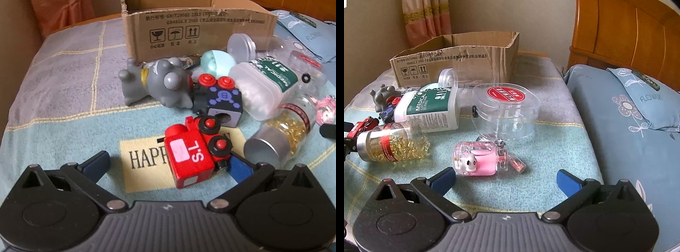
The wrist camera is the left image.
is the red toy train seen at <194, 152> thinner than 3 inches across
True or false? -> true
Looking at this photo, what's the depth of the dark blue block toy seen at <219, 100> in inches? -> That's 6.4 inches.
